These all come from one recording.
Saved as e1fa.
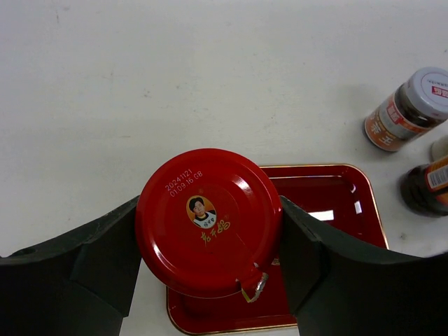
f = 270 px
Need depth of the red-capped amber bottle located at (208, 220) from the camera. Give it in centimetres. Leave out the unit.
11.5
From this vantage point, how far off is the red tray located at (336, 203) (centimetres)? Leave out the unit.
32.8
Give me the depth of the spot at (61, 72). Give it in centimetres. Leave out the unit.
36.6
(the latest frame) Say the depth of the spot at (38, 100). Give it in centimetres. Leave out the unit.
34.7
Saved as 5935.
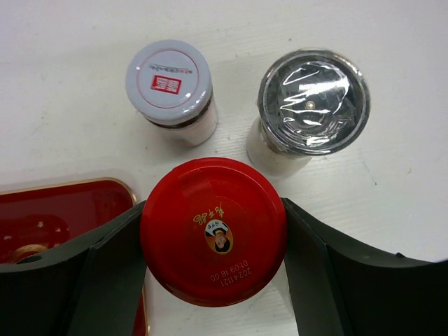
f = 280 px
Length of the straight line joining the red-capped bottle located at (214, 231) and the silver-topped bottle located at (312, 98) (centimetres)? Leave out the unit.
9.1
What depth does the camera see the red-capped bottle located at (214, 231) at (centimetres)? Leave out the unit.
11.9
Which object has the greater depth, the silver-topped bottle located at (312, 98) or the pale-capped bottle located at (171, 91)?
pale-capped bottle
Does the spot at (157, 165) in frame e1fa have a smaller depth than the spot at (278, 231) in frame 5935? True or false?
False.
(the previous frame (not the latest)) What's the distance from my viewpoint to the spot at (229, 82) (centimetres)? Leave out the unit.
38.3
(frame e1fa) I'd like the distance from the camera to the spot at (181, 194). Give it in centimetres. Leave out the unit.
11.9
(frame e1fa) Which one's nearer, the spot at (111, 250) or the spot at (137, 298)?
spot at (111, 250)
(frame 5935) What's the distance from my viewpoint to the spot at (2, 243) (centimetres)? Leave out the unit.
27.4
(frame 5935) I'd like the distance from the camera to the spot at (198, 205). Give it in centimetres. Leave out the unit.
11.9
